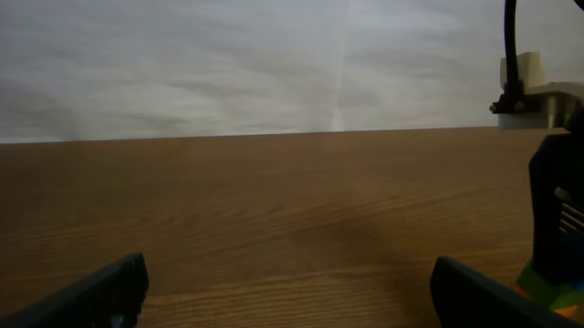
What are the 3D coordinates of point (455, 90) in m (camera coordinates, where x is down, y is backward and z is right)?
(-0.178, -0.704, 0.408)

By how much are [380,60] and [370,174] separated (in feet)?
0.882

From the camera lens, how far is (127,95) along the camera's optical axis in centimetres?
56.1

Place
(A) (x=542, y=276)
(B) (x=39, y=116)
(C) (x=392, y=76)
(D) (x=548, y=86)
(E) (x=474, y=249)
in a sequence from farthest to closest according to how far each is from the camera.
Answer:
(C) (x=392, y=76)
(B) (x=39, y=116)
(E) (x=474, y=249)
(A) (x=542, y=276)
(D) (x=548, y=86)

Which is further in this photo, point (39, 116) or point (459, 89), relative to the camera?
point (459, 89)

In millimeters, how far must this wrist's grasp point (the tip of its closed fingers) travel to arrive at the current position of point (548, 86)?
223

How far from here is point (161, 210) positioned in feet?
1.338

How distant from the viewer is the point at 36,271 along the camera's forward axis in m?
0.307

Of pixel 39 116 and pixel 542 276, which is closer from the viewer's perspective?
pixel 542 276

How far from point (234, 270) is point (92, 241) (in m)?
0.178

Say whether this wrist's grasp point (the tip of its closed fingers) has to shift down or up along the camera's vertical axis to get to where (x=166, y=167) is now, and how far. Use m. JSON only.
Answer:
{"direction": "up", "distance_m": 0.031}

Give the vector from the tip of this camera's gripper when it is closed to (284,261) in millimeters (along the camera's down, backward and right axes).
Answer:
(74, -241, -2)

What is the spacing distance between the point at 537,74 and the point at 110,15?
0.583 meters

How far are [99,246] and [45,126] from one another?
0.360m

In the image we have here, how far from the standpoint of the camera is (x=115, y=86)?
0.549 m

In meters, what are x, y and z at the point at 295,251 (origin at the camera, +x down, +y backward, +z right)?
(0.104, -0.351, 0.012)

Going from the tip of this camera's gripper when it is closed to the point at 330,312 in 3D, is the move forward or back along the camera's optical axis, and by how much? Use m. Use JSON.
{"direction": "forward", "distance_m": 0.186}

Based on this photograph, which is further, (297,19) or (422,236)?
(297,19)

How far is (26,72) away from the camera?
0.505 metres

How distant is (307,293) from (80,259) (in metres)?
0.253

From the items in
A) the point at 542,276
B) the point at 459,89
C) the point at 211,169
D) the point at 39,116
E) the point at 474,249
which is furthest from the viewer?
the point at 459,89

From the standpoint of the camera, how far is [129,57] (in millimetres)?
531

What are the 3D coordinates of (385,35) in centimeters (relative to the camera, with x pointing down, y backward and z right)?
(-26.6, -60.6, 20.6)

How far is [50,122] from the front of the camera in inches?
21.84

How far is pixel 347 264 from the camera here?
1.107ft

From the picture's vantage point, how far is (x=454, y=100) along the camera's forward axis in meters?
0.717

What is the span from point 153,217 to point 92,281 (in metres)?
0.344
